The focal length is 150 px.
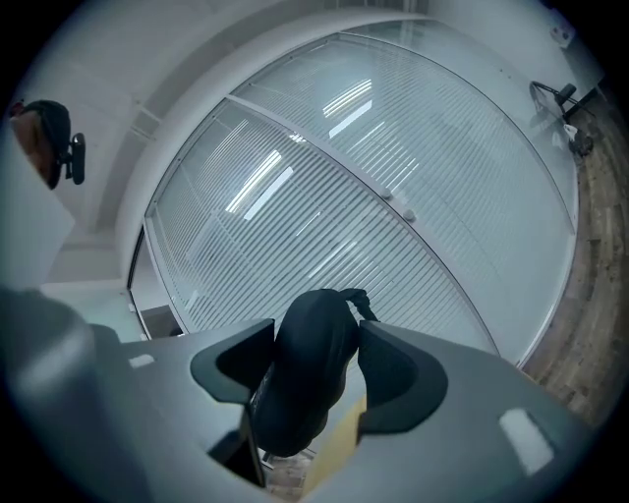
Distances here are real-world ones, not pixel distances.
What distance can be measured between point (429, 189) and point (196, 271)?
0.998 m

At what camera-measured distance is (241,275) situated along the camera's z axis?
1.712ft

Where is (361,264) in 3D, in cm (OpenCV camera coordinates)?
(13.9, 4.6, 44.0)

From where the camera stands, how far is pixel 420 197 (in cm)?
40.3

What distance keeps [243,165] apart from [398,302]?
2.518ft

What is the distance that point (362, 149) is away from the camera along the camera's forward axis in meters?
0.442

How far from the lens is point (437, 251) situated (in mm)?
388

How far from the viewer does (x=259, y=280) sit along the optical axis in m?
0.505

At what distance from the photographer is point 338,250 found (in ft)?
1.490

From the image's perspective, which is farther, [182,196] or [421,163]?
[182,196]

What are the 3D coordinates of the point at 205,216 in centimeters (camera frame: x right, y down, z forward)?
(-49.5, -14.9, 57.4)

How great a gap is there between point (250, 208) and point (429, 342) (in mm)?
588

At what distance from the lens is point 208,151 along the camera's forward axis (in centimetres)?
59.4

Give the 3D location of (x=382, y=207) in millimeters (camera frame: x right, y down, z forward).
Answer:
(208, -129, 428)

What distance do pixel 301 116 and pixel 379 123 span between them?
1.028ft

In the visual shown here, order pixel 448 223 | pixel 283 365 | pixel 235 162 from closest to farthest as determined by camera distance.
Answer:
pixel 283 365, pixel 448 223, pixel 235 162

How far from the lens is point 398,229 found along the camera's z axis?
0.418 m

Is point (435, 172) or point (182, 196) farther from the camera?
point (182, 196)

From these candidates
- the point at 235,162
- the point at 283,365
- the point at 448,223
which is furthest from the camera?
the point at 235,162

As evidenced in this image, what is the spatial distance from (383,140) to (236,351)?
63.1 centimetres

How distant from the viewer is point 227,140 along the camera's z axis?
1.860 feet

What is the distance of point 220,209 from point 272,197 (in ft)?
0.832

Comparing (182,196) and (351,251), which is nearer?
(351,251)
